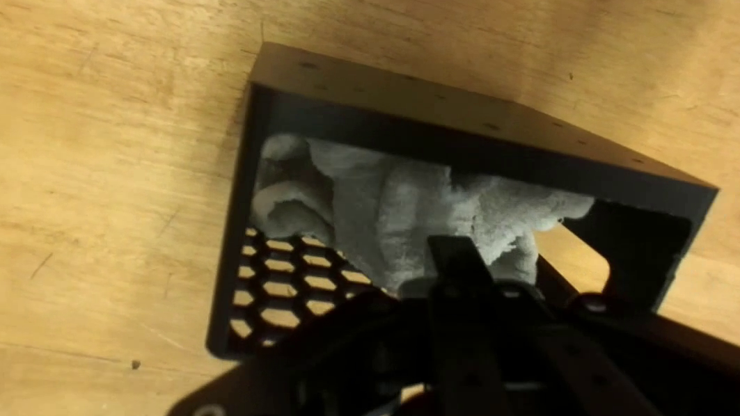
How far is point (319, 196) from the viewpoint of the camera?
188 mm

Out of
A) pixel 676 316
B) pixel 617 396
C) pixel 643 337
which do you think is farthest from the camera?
pixel 676 316

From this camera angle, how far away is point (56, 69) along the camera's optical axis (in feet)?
0.75

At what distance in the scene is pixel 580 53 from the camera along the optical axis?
265mm

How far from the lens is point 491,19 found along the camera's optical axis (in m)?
0.25

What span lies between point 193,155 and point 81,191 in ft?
0.19

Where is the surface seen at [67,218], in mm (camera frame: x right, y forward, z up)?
(-152, 254, -5)

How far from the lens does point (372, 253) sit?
6.87 inches

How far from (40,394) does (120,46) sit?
0.20m

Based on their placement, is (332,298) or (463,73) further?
(463,73)

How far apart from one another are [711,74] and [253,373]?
297 mm

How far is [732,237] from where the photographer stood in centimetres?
32.7

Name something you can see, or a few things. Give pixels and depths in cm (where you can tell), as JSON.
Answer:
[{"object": "honeycomb", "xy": [280, 289]}, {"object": "rumpled greyish-white cloth", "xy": [413, 212], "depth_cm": 16.7}]

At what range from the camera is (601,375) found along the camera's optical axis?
0.09 meters

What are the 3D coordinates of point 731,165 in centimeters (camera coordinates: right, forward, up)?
(21.3, 30.6, 2.5)

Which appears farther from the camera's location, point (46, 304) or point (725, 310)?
point (725, 310)

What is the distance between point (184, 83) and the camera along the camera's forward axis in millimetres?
239

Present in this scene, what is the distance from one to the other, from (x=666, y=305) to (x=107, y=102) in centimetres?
35.2
